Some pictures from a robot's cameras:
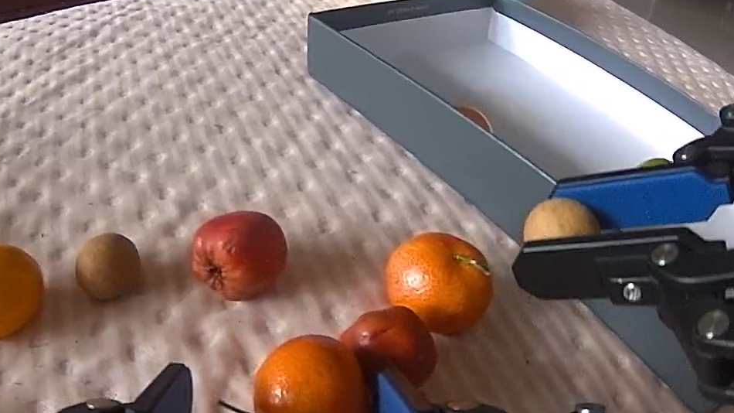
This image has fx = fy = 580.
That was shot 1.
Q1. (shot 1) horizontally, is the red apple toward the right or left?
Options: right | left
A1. left

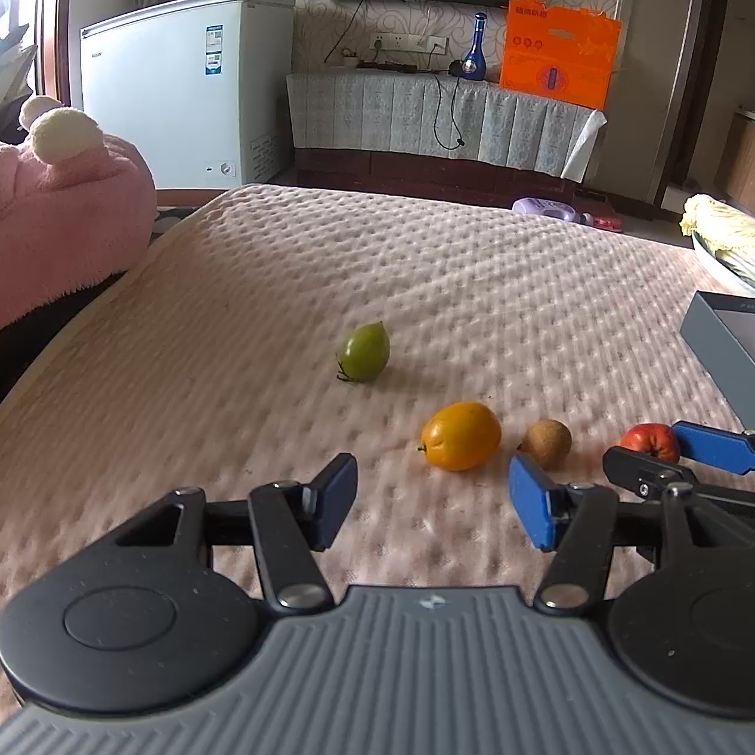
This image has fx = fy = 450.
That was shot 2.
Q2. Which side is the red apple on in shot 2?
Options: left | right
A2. right

